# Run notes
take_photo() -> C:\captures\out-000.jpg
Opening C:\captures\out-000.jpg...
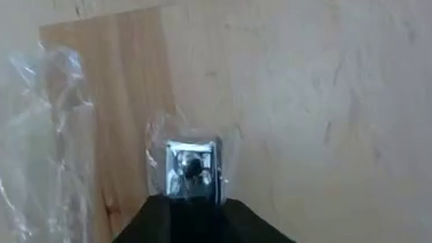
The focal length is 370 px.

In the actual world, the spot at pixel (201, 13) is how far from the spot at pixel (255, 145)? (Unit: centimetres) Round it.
4 cm

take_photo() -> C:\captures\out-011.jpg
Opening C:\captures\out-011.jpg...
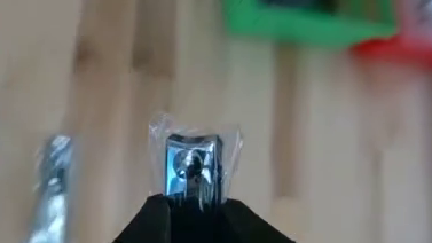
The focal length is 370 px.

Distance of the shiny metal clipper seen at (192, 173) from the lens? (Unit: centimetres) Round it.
10 cm

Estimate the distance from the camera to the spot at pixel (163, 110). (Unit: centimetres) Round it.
29 cm

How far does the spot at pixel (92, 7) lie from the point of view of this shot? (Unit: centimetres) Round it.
28 cm

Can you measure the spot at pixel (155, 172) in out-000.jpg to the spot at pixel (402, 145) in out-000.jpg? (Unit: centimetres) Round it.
7 cm

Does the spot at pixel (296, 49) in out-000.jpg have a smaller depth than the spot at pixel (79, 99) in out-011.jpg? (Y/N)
Y

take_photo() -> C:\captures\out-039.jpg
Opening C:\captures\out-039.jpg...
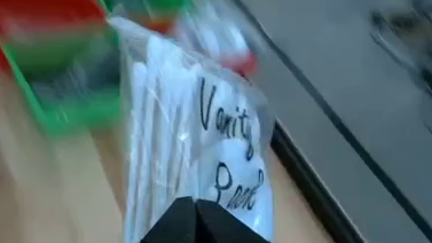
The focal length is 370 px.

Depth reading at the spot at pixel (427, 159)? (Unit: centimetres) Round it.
227 cm

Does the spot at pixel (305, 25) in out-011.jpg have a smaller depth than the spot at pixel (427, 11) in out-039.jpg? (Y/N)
Y

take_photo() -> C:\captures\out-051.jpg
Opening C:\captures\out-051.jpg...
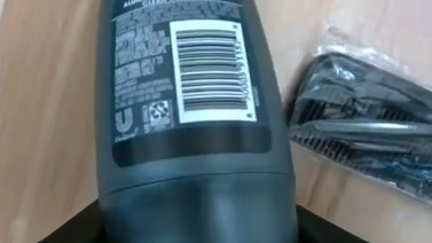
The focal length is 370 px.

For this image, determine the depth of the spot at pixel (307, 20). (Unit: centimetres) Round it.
11 cm

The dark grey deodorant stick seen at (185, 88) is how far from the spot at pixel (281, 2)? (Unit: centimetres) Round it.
5 cm

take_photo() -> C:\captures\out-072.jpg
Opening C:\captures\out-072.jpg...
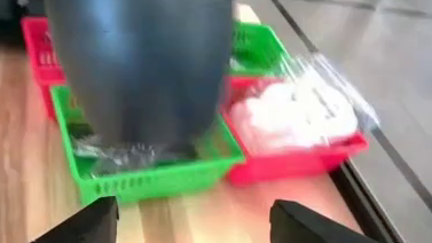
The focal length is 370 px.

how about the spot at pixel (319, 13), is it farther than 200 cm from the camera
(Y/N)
Y

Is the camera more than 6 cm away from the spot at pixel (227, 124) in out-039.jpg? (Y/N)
Y

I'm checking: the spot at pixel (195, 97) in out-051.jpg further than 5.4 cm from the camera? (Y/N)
Y

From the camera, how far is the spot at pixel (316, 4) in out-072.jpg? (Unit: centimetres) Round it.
349 cm

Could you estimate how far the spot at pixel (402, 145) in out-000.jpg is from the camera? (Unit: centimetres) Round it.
12 cm

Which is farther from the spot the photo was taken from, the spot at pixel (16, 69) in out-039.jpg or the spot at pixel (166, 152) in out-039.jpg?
the spot at pixel (16, 69) in out-039.jpg

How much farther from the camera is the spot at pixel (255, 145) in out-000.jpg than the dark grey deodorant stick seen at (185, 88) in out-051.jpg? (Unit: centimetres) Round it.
4 cm

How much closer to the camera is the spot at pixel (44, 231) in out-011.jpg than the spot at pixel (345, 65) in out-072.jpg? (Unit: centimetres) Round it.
256 cm

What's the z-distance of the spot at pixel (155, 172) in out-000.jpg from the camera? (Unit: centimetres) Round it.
11 cm

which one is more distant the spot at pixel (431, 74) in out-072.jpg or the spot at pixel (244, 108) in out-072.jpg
the spot at pixel (431, 74) in out-072.jpg

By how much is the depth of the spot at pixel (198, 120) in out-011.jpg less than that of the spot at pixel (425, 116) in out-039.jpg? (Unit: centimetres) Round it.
229 cm

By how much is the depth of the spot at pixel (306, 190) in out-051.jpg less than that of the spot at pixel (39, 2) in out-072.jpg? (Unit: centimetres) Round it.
32 cm

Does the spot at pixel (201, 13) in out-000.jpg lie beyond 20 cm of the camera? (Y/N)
N

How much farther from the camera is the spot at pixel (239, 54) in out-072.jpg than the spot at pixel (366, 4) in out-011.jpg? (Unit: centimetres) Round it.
17 cm

